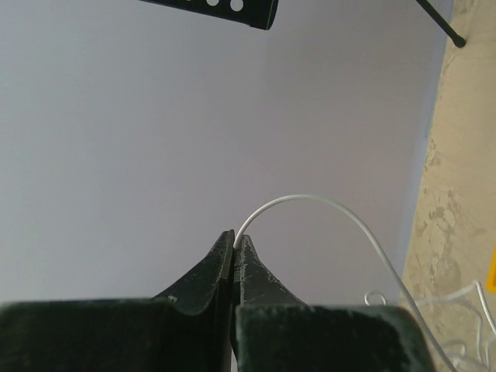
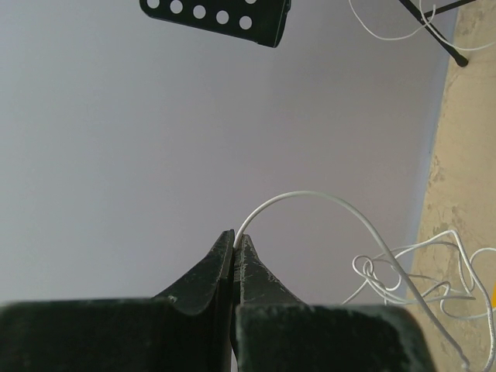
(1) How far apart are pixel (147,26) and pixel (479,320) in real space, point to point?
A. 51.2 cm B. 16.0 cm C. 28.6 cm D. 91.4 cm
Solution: D. 91.4 cm
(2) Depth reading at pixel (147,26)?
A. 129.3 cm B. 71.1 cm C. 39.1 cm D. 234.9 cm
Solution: B. 71.1 cm
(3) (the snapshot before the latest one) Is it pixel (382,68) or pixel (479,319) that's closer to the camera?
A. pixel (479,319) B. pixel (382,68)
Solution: A. pixel (479,319)
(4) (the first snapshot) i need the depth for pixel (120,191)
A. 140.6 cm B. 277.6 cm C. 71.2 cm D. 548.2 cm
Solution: C. 71.2 cm
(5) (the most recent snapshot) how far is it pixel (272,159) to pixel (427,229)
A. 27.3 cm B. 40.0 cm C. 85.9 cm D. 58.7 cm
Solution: B. 40.0 cm
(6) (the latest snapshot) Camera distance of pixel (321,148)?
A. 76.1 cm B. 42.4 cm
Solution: A. 76.1 cm
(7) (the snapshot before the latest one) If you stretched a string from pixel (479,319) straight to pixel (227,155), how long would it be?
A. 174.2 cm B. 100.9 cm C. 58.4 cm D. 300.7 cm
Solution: C. 58.4 cm
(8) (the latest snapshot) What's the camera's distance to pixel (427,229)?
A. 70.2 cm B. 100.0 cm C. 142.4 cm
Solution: A. 70.2 cm
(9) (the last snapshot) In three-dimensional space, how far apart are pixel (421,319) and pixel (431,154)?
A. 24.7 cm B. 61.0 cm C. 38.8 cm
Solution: C. 38.8 cm
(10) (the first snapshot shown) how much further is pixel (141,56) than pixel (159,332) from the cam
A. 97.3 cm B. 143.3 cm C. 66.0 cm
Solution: C. 66.0 cm
